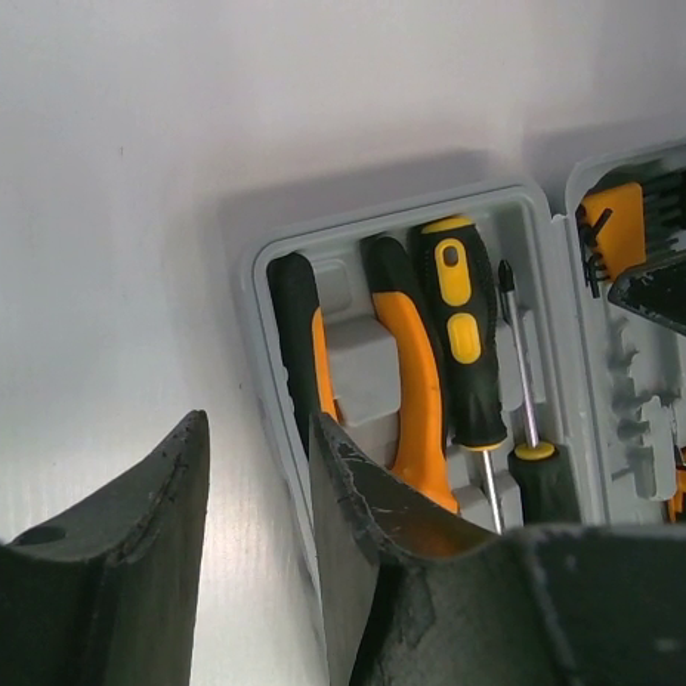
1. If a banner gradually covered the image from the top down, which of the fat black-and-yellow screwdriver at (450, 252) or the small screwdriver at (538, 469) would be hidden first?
The fat black-and-yellow screwdriver.
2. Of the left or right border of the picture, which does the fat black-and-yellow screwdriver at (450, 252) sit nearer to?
Right.
